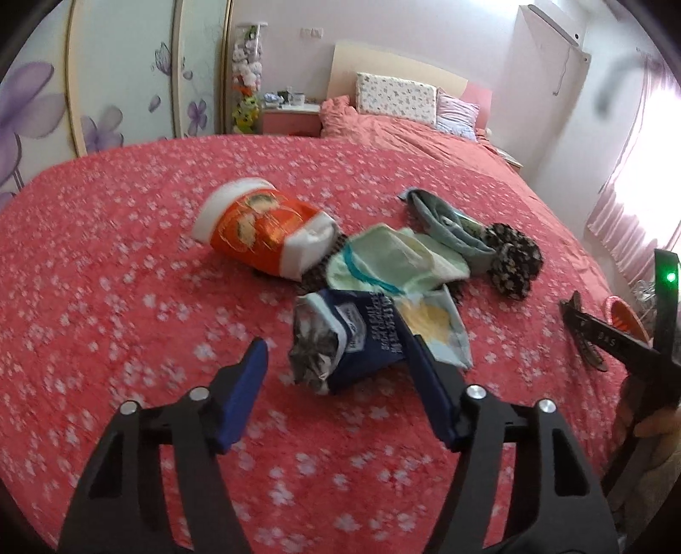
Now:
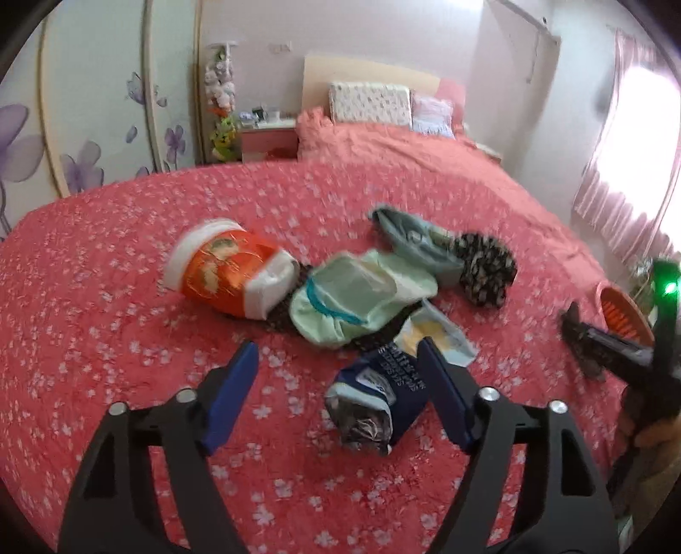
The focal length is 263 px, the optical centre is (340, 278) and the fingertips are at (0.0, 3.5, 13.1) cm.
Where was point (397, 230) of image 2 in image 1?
[431, 212]
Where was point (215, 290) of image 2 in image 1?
[250, 243]
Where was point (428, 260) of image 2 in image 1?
[461, 243]
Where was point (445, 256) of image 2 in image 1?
[477, 242]
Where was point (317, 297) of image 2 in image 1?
[354, 264]
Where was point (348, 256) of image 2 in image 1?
[387, 227]
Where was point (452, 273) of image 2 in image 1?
[483, 258]
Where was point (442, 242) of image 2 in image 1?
[473, 230]
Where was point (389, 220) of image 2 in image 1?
[423, 203]
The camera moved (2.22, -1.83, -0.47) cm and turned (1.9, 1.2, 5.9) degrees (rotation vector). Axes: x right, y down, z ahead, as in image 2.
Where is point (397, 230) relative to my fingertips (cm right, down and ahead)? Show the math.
Same point in image 1: (431, 212)
Lens distortion: too large to triangulate
Depth ≈ 25.7 cm
Right of the camera ≈ 5.8 cm
Down from the camera ≈ -4.9 cm
From the fingertips = (right, down, depth) − fingertips = (5.8, -4.9, 25.7) − (0.0, 3.5, 13.1) = (5.8, -8.4, 12.6) cm
Between the fingers? no
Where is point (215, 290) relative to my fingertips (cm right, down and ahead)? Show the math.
Same point in image 1: (250, 243)
Lens distortion: too large to triangulate
Depth ≈ 16.1 cm
Right of the camera ≈ -8.4 cm
Down from the camera ≈ 0.8 cm
From the fingertips = (right, down, depth) − fingertips = (-8.4, 0.8, 16.1) − (0.0, 3.5, 13.1) = (-8.4, -2.7, 3.0) cm
Between the fingers? no
